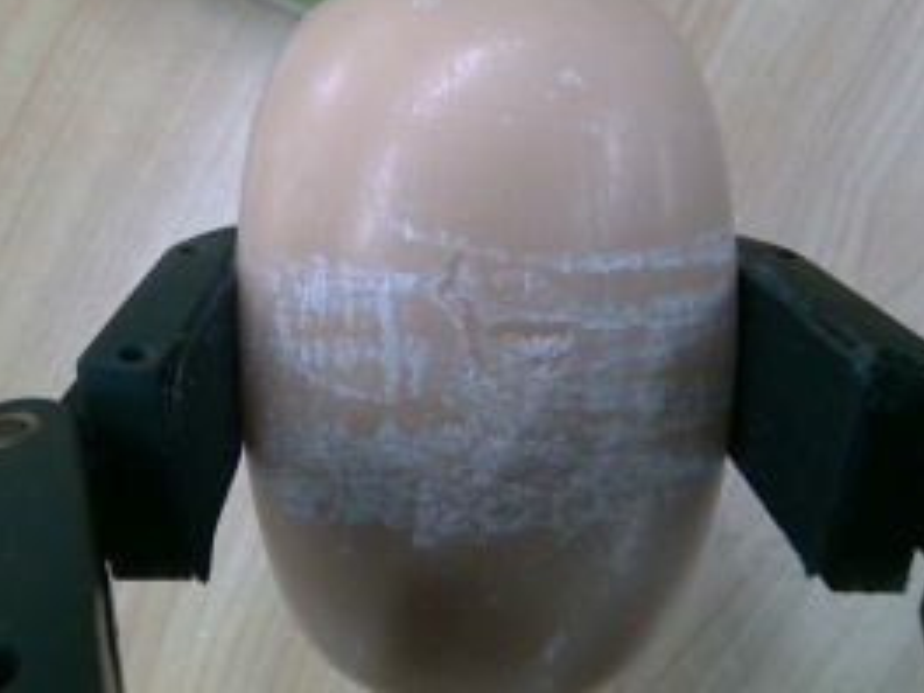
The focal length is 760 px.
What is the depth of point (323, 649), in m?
0.080
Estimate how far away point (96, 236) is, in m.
0.176
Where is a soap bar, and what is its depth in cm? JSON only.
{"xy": [484, 260], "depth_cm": 6.5}
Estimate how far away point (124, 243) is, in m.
0.176
